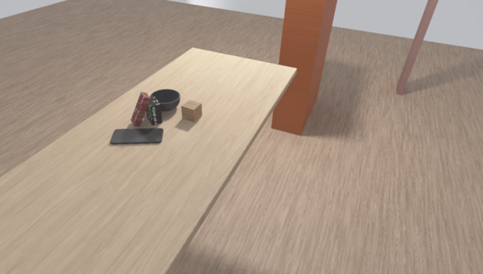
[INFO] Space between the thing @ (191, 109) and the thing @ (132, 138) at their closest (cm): 9.2
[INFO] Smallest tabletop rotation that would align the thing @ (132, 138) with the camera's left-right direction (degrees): 5
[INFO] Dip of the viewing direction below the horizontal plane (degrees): 37
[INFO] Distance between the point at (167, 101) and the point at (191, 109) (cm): 17.2
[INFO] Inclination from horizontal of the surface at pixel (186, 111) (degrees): 89
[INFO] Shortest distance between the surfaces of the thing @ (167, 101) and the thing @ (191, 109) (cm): 4.1
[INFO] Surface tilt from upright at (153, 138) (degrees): 88
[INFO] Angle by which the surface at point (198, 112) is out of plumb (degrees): 0
